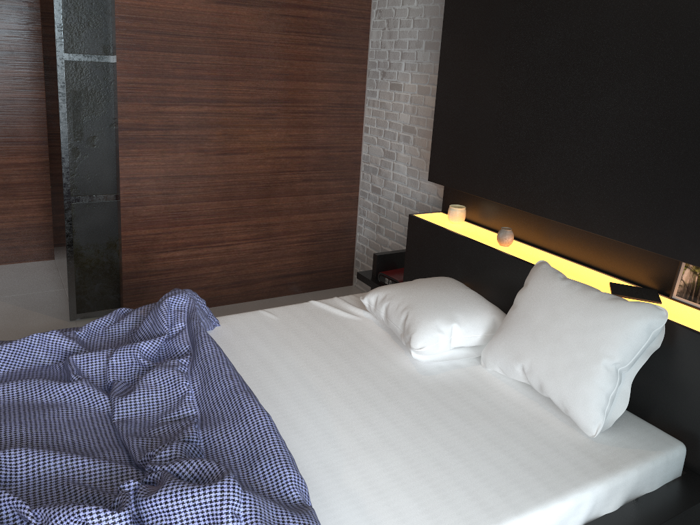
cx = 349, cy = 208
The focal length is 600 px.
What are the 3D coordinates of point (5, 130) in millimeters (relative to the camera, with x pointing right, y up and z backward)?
(-2261, 515, -3966)

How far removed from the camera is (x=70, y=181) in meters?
3.19

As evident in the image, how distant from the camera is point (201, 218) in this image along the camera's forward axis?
351 centimetres

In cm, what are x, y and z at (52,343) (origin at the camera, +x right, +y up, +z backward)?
(-96, -44, -195)

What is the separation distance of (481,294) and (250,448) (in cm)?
144

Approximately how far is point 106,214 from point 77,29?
3.21 ft

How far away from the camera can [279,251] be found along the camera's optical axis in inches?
151

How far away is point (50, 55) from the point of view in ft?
14.0

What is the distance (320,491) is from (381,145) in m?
2.51

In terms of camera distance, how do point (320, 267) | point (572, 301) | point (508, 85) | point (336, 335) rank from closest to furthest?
1. point (572, 301)
2. point (336, 335)
3. point (508, 85)
4. point (320, 267)

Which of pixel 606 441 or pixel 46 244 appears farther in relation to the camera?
pixel 46 244

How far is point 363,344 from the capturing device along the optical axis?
2.36 m

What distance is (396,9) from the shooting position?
3.53m

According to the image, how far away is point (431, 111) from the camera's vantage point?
10.9 ft

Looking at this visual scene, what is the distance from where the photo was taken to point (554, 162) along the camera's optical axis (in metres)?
2.39

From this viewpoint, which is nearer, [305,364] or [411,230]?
[305,364]

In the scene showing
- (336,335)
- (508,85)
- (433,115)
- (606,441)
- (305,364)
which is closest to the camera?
(606,441)

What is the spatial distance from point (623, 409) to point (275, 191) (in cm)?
236

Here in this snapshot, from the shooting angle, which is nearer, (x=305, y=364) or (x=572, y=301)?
(x=572, y=301)

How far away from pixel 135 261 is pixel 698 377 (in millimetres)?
2736

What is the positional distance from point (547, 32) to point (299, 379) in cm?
162

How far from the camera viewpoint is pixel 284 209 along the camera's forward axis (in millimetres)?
3773

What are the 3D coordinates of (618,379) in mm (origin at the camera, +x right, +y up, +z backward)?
(829, -529, -1866)
